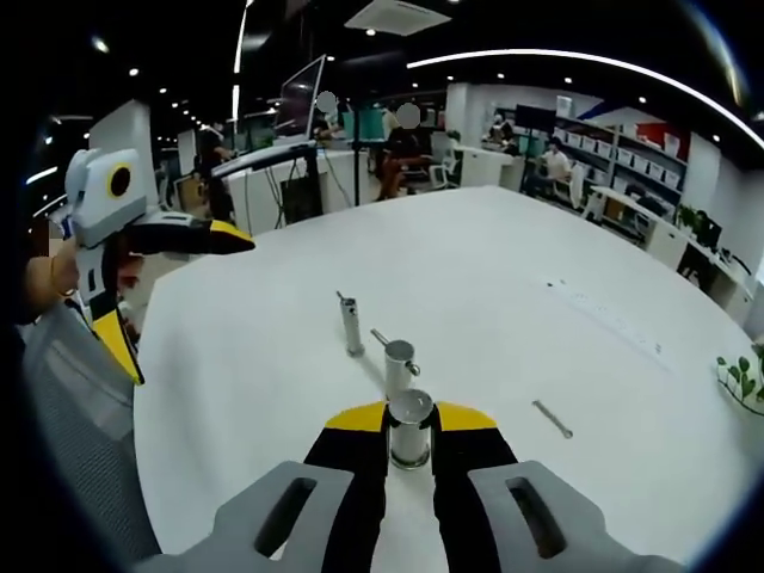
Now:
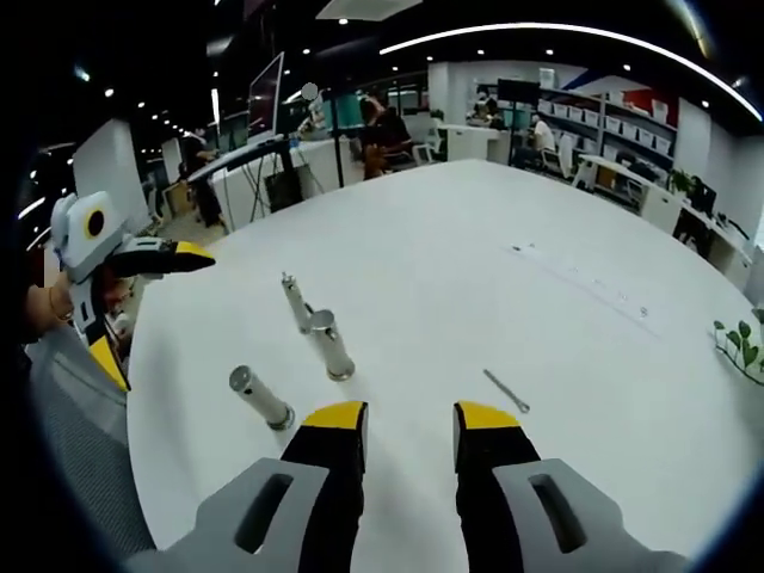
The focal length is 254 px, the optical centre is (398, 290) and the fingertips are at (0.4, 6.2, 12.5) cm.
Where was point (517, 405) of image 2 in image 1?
[561, 431]
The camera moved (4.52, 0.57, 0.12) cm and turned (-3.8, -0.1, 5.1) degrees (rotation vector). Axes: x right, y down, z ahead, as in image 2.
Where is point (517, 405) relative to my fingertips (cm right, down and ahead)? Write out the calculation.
In image 1: (561, 431)
Lens distortion: too large to triangulate
Estimated depth ~ 17.3 cm
Right of the camera ~ 9.6 cm
Down from the camera ~ 9.2 cm
Offset = (right, down, depth) - fingertips = (9.6, 9.2, 17.3) - (0.4, 6.2, 12.5) = (9.2, 3.0, 4.8) cm
If I closed now, would that point be between the fingertips? no
